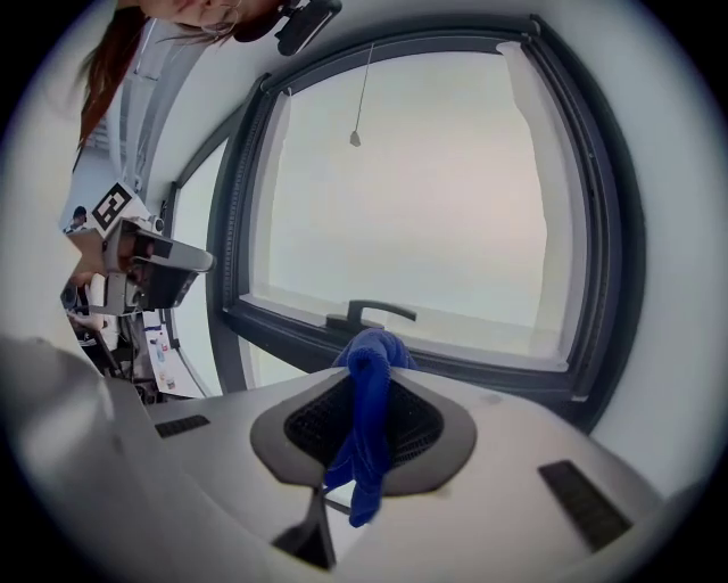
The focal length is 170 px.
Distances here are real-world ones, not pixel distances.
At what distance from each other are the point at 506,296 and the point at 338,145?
47.0 cm

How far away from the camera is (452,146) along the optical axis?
0.24 m

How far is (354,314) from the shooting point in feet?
1.02

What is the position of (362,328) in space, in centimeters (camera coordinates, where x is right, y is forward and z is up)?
(-0.7, 30.0, -7.5)

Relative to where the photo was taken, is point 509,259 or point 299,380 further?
point 509,259

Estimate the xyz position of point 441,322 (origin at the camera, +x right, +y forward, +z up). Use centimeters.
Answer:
(13.1, 28.2, -6.3)

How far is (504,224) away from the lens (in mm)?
226

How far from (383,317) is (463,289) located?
0.493ft

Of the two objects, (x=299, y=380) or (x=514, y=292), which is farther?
(x=514, y=292)

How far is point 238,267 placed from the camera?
43.8 cm

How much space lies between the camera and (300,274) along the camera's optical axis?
403 mm

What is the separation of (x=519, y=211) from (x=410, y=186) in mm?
194

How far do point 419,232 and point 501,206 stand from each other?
147 mm

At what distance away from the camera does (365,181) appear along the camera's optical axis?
31.8 centimetres

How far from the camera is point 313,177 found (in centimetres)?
37.1

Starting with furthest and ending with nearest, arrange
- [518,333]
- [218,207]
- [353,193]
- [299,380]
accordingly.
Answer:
[218,207], [353,193], [518,333], [299,380]

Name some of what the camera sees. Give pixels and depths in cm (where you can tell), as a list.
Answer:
- black handle (357,311): 31.0 cm
- blue cloth (366,420)

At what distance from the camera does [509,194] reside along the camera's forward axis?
216 millimetres
